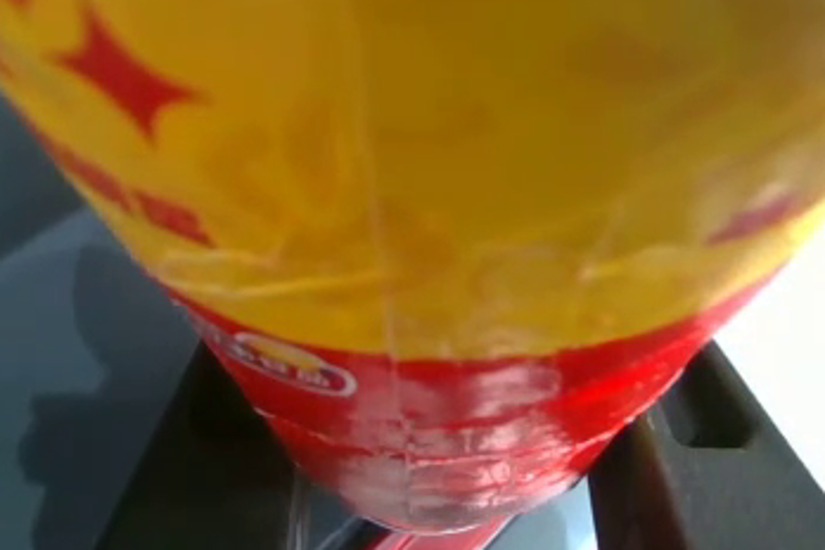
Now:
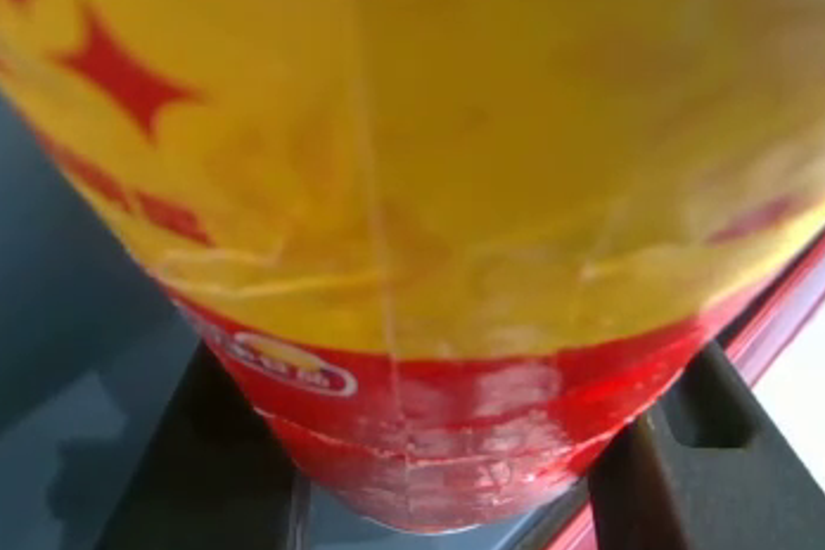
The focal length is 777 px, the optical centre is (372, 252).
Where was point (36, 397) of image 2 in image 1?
out of view
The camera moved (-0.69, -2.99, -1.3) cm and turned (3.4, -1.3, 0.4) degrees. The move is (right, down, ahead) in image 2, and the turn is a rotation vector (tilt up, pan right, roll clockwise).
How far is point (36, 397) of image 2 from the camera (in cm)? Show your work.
Same point in image 1: out of view, so can't triangulate
Estimated depth ≈ 25.3 cm
